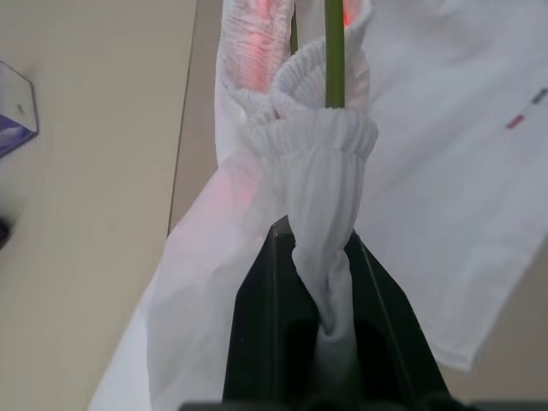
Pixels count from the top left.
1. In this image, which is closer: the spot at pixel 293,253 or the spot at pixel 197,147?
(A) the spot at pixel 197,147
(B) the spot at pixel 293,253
(B)
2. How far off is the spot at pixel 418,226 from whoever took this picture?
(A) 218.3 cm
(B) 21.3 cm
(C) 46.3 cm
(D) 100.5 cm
(B)
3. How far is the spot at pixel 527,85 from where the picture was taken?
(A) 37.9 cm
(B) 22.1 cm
(B)
